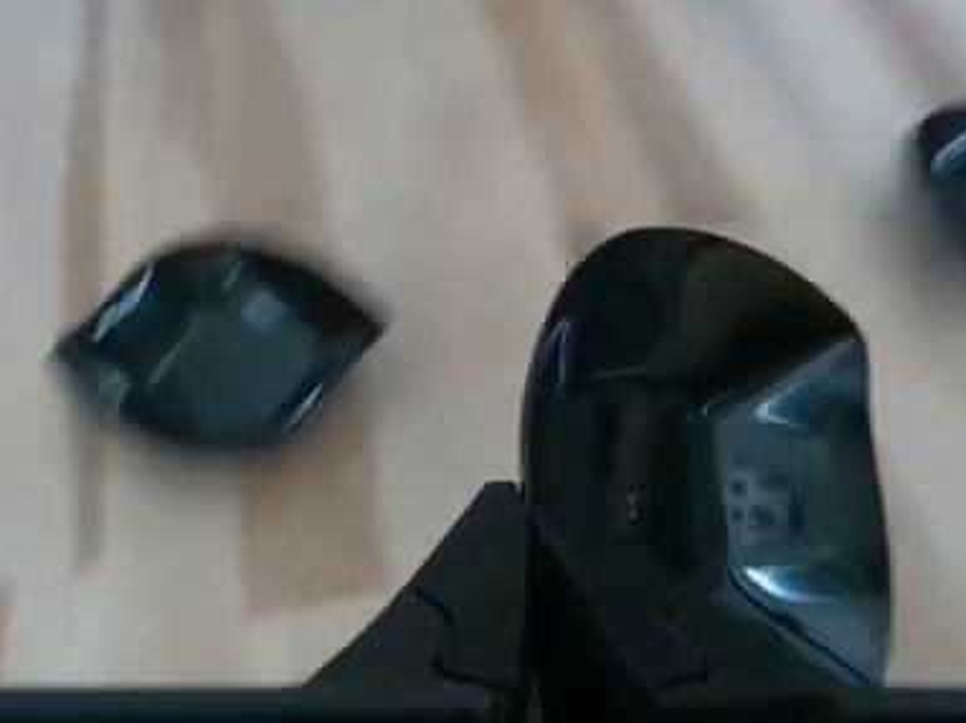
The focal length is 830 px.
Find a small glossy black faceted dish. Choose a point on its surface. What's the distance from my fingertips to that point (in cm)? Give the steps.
Where the fingertips would meet: at (523, 517), depth: about 10.9 cm
Small glossy black faceted dish: at (209, 356), depth: about 27.2 cm
Ahead = object depth - fingertip depth = 27.2 - 10.9 = 16.3 cm
Right of the fingertips: about -8.8 cm
Down from the fingertips: about -2.5 cm
Distance = sqrt(ahead^2 + right^2 + down^2) = sqrt(16.3^2 + (-8.8)^2 + (-2.5)^2) = 18.7 cm
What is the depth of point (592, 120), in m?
0.343
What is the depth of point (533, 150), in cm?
33.5
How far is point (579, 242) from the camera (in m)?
0.307
